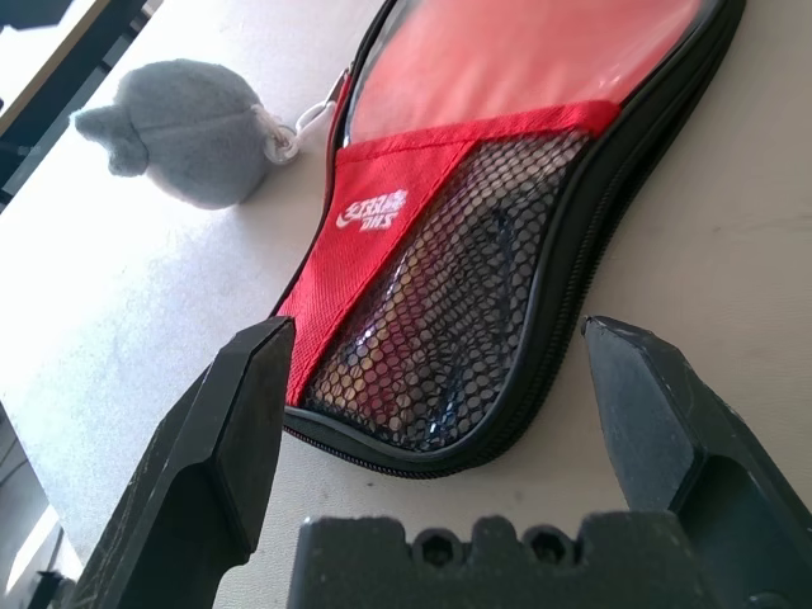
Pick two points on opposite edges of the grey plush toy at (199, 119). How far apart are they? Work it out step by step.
Real span: about 7.9 cm
Edge pixels: (141, 174), (244, 79)
Apparent span = sqrt((244 - 141)^2 + (174 - 79)^2) = 140 px
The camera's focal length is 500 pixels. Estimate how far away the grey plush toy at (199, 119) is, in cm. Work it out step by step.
Distance from the camera = focal length * real span / apparent span = 500 * 7.9 / 140 = 28.2 cm
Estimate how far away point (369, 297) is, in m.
0.189
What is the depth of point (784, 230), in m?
0.142
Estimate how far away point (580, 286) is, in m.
0.159
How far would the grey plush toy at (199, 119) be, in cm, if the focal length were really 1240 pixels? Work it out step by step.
Distance from the camera = focal length * real span / apparent span = 1240 * 7.9 / 140 = 70.0 cm
